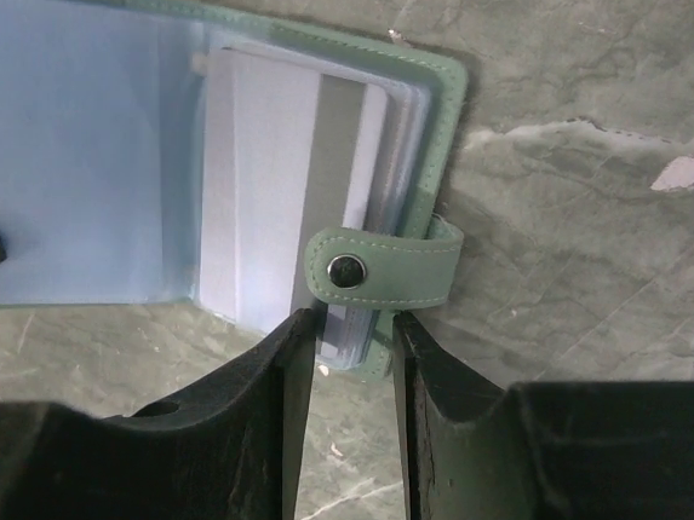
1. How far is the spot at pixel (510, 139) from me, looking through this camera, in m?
0.123 m
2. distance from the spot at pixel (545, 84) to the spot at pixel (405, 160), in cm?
3.9 cm
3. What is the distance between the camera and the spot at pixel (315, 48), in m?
0.130 m
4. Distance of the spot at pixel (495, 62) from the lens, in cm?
11.8 cm
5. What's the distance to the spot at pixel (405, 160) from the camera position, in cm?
12.5 cm
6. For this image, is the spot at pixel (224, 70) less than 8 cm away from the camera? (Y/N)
N
